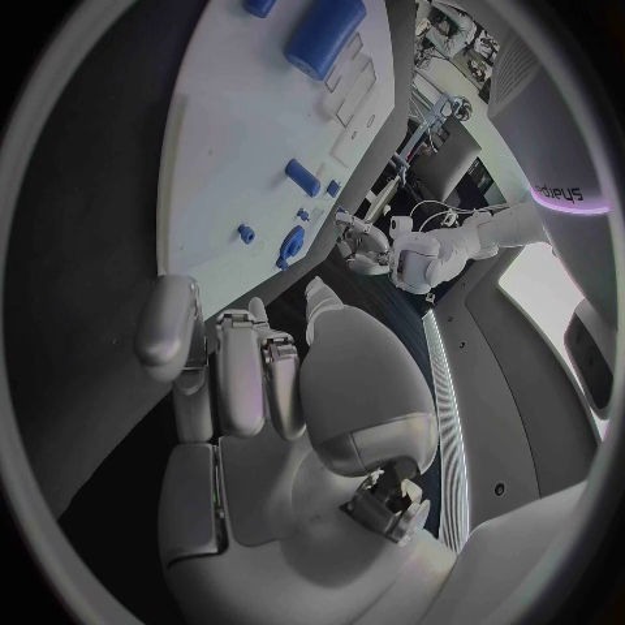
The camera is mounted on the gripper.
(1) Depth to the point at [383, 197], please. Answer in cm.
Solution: Approximately 152.8 cm.
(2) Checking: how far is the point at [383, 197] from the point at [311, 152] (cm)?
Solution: Approximately 172.4 cm.
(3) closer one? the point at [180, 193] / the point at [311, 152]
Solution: The point at [180, 193].
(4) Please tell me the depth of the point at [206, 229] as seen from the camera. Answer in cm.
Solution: Approximately 11.9 cm.
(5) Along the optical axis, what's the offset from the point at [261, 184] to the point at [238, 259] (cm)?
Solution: Approximately 7.4 cm.
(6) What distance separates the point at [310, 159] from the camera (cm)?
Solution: Approximately 19.0 cm.
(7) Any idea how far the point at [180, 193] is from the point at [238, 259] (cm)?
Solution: Approximately 13.4 cm.
